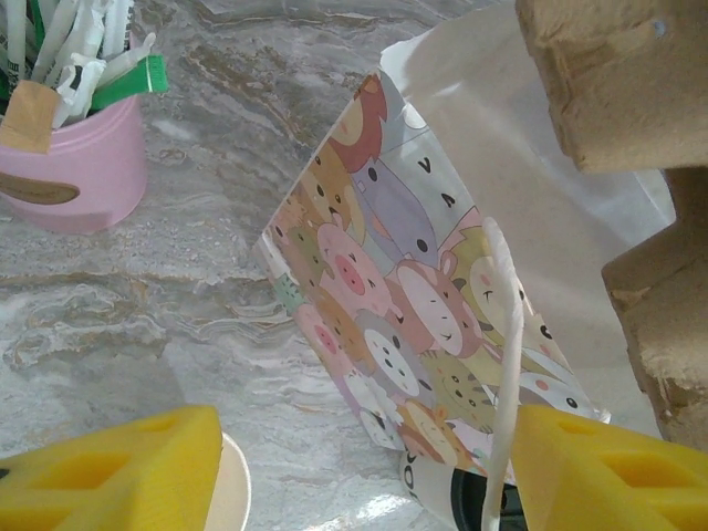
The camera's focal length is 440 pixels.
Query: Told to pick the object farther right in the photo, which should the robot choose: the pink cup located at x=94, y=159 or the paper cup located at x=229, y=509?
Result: The paper cup
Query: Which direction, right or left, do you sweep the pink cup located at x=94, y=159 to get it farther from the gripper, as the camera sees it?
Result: Left
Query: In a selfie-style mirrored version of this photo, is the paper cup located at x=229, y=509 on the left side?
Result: No
